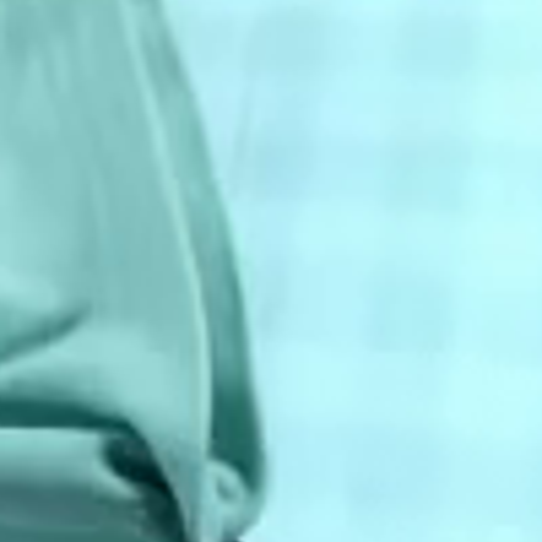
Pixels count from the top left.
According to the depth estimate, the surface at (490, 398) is 0.572 m from the camera.
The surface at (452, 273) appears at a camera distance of 0.605 m.
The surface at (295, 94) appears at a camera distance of 0.664 m.
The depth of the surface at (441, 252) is 0.611 m.
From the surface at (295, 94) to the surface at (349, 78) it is 0.030 m.
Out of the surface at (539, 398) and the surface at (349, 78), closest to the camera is the surface at (539, 398).
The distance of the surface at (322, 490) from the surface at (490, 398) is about 0.088 m.
